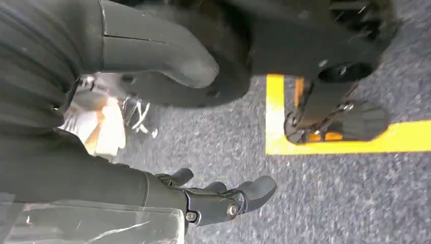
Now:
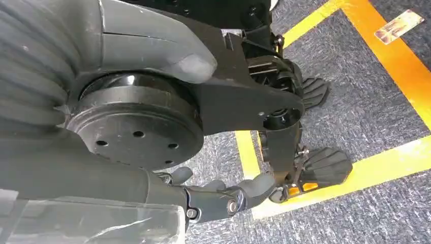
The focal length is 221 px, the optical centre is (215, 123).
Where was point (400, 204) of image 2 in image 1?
[425, 176]
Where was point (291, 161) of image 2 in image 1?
[327, 113]
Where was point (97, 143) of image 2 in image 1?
[119, 76]
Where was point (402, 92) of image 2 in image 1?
out of view
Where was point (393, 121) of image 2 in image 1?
out of view
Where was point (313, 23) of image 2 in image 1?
out of view
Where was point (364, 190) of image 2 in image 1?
[390, 154]
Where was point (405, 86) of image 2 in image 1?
out of view
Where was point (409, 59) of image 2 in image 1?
out of view
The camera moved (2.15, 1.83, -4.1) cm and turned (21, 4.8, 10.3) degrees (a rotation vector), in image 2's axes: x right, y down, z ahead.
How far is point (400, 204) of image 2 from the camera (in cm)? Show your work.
Same point in image 1: (425, 176)
Lens distortion: small
Corrected for the turn = (425, 176) rotated by (-21, -4.8, -10.3) degrees = (430, 223)
Disparity in x = 430 − 400 = 30 px
Pixels from centre = 430 − 215 = 215 px
Depth = (focal length × move right − pixels from centre × move ahead) / disparity = (221 × 2.15 − 215 × (-4.1)) / 30 = (475.15 − (-881.5)) / 30 = 1356.65 / 30 = 45.2 cm
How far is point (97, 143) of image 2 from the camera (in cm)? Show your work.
Same point in image 1: (119, 76)
Lens distortion: small
Corrected for the turn = (119, 76) rotated by (-21, -4.8, -10.3) degrees = (96, 178)
Disparity in y = 178 − 143 = 35 px
Pixels from centre = 178 − 123 = 55 px
Depth = (focal length × move down − pixels from centre × move ahead) / disparity = (221 × 1.83 − 55 × (-4.1)) / 35 = (404.43 − (-225.5)) / 35 = 629.93 / 35 = 18.0 cm
